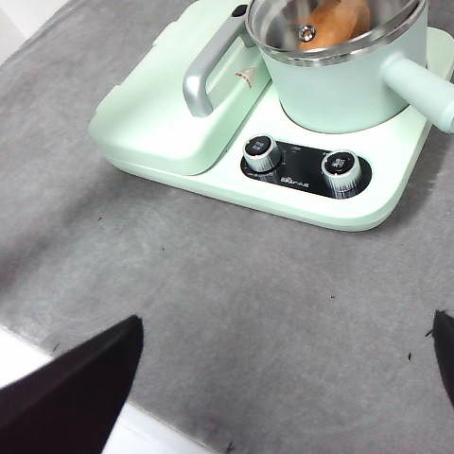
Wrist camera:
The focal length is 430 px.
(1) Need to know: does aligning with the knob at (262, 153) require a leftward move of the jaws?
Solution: yes
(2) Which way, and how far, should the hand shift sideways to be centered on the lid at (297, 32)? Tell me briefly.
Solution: Roughly 1cm right for the lid at (297, 32).
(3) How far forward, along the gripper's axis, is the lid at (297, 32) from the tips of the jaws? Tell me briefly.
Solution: 34cm from the fingertips.
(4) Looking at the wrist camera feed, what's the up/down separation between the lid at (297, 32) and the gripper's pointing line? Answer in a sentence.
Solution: It's 10cm up.
